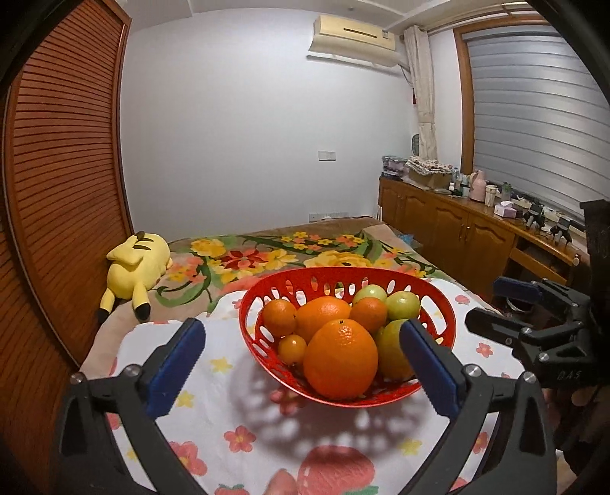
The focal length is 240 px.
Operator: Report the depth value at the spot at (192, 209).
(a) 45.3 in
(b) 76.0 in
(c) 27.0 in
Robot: b
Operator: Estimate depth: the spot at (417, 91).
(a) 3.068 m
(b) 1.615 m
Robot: b
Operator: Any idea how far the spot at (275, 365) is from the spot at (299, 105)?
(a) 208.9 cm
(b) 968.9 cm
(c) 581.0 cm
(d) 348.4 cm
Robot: a
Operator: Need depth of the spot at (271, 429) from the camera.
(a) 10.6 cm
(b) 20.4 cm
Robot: b
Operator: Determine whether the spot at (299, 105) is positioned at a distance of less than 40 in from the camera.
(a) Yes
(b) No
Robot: b
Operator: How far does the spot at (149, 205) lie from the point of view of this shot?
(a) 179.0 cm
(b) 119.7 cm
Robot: a
